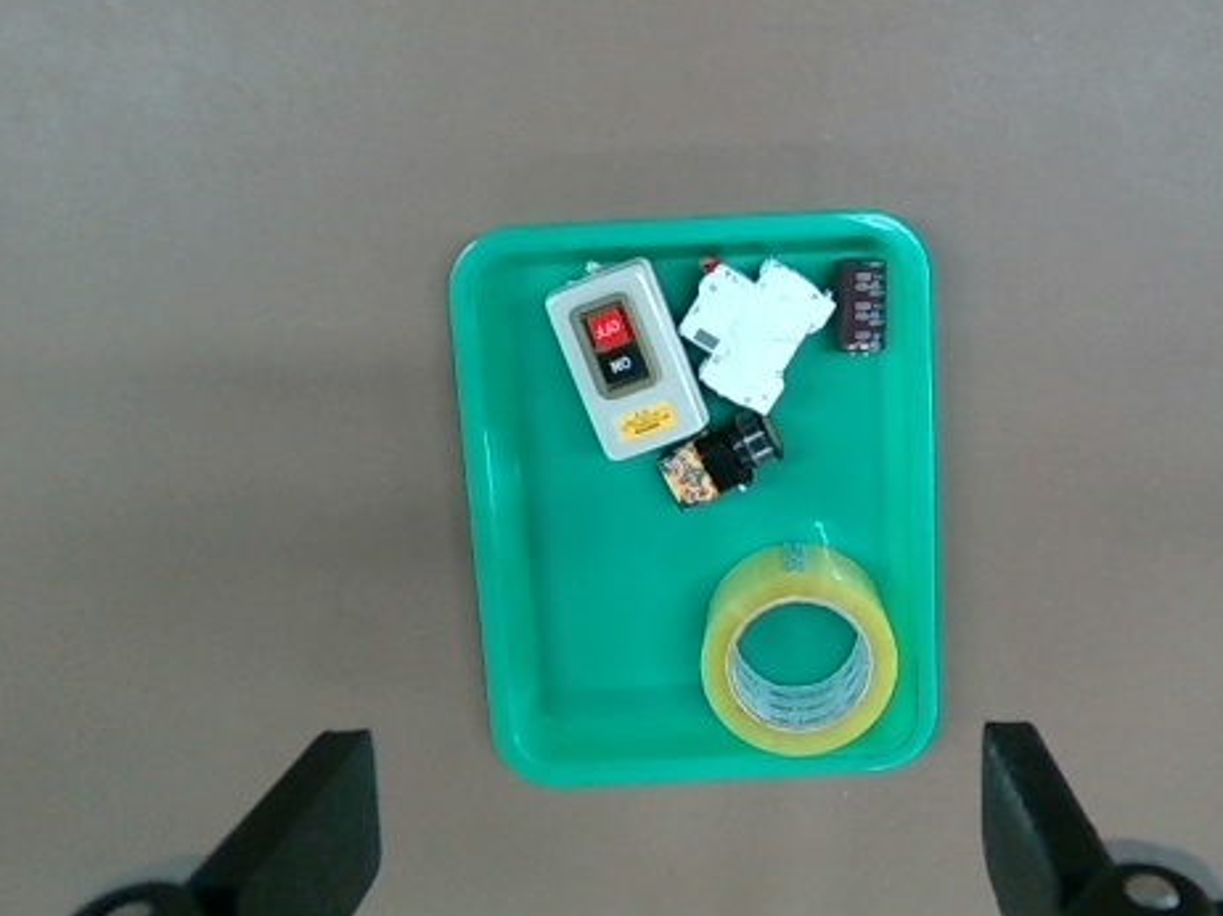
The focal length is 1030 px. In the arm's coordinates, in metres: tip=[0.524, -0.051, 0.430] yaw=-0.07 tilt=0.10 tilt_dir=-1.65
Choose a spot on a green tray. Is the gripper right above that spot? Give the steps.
Green tray: pixel (509, 506)
Going straight down, the gripper lands at: (730, 333)
Error right in the picture ≈ -0.131 m
Error up in the picture ≈ -0.101 m
Picture right, in the arm's axes = (cos(yaw), sin(yaw)) = (cos(-0.07), sin(-0.07)) = (0.998, -0.070)
Picture up, in the arm's axes = (-sin(yaw), cos(yaw)) = (0.070, 0.998)
Move = error right * picture right + error up * picture up = -0.131 * (0.998, -0.070) + (-0.101) * (0.070, 0.998) = (-0.138, -0.092) m
Target = tip + move = (0.524, -0.051) + (-0.138, -0.092) = (0.386, -0.143) m
Distance to move = sqrt((-0.138)^2 + (-0.092)^2) = 0.166 m
Lined up (within 0.02 m)? 0.166 >= 0.02, so no
